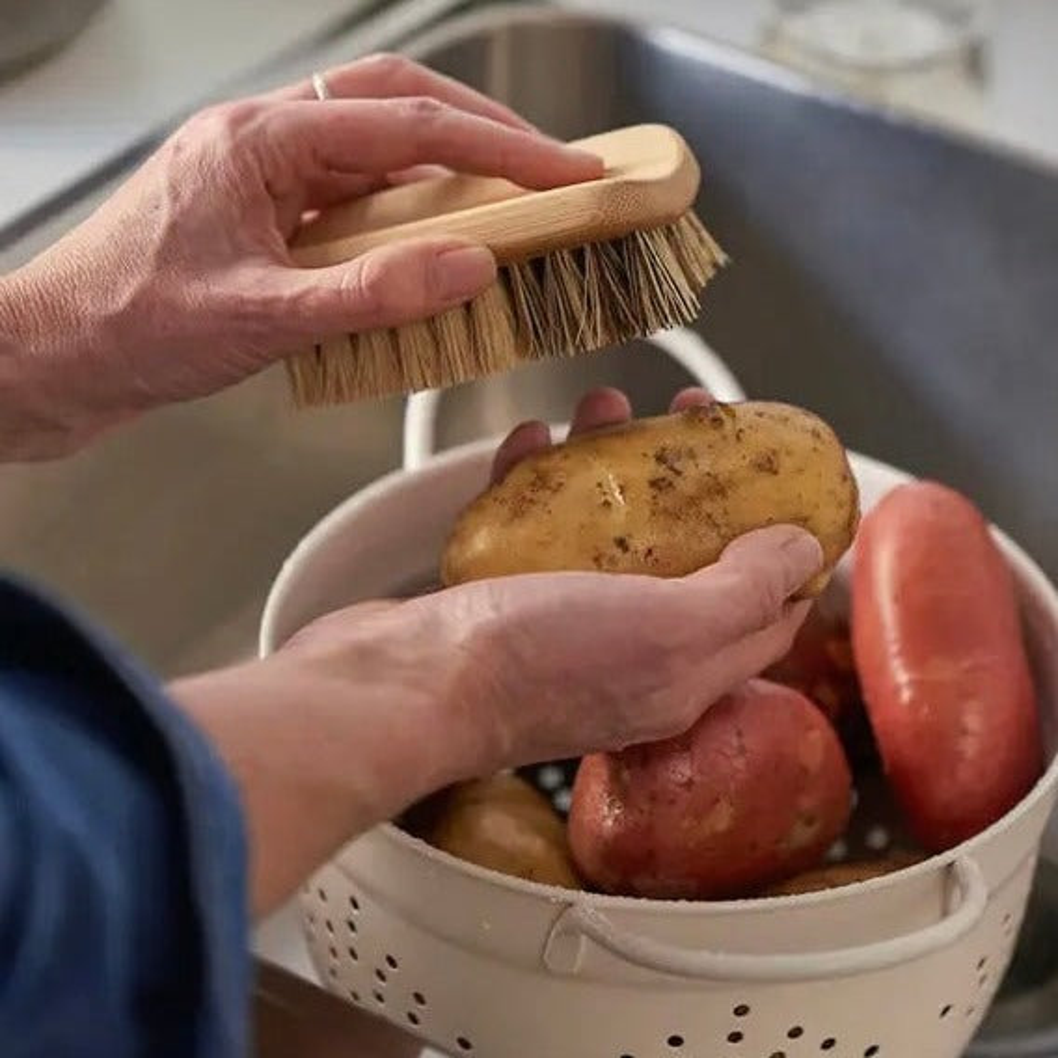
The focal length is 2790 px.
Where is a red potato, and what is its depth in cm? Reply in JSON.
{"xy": [943, 665], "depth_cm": 84.8}
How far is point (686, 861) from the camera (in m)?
0.797
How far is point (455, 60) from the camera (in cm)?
111.9
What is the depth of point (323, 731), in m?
0.672
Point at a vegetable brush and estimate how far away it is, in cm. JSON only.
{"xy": [541, 274], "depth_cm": 81.8}
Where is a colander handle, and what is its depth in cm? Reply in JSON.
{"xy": [768, 965], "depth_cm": 73.9}
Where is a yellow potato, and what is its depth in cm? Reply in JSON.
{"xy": [662, 496], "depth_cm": 78.8}
